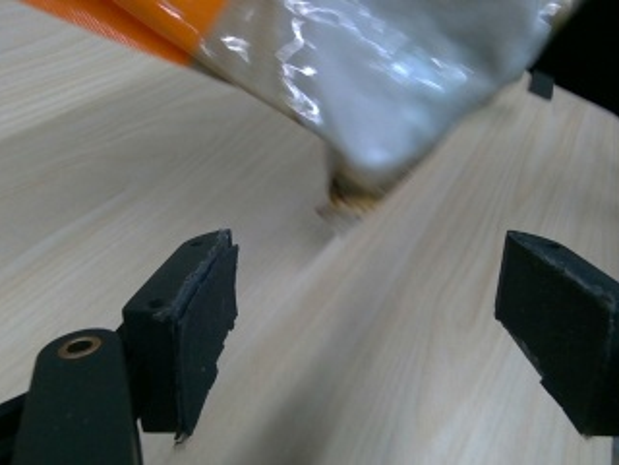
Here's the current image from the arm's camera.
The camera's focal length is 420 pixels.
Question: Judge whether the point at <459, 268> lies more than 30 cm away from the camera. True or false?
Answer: False.

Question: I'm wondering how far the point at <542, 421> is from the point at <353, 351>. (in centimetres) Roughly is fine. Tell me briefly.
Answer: approx 8 cm

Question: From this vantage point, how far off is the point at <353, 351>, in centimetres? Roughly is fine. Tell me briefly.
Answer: Approximately 16 cm.

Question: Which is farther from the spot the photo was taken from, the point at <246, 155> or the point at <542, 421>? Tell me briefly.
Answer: The point at <246, 155> is further.

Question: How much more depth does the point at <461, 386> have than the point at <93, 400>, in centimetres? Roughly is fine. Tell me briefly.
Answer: The point at <461, 386> is 11 cm farther back.

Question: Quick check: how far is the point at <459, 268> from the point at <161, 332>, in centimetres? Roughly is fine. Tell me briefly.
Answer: Somewhere around 17 cm.

